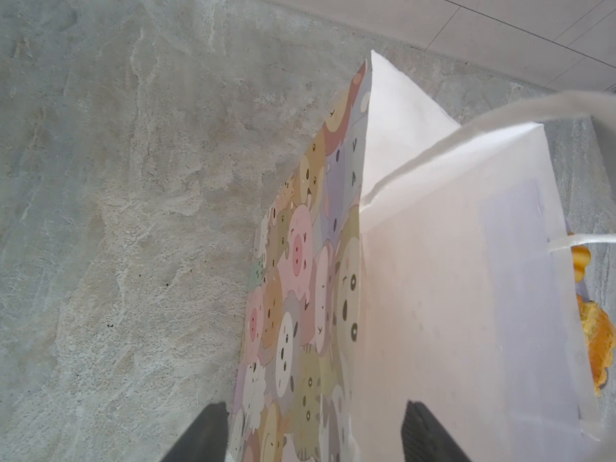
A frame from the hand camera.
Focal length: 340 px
<question>Point (298, 55) further away than point (115, 23)?</question>
<answer>Yes.</answer>
<question>Work out which of point (127, 273) and point (126, 67) is closer to the camera.</question>
<answer>point (127, 273)</answer>
<question>Which has the larger depth value, point (114, 438) or point (221, 239)?</question>
<answer>point (221, 239)</answer>
<question>Camera distance of point (103, 210)? In centimetres, please. Digits only.</question>
<answer>33.9</answer>
<question>Please estimate how far point (127, 273) lies from point (103, 210). In centimetres, please. Digits only.</question>
<answer>6.3</answer>
<question>So how far is point (115, 23) from point (126, 67)? In centimetres, please. Digits only.</question>
<answer>5.6</answer>
<question>In three-dimensional space, how far apart are point (221, 239) and point (114, 438)? In centimetres, please. Digits only.</question>
<answer>18.7</answer>
